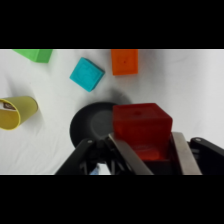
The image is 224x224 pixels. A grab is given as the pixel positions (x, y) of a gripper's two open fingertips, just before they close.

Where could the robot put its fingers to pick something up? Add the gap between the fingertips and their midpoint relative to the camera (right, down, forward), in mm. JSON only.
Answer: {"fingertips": [[80, 90], [99, 59]], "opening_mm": 89, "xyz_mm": [-56, -93, 294]}

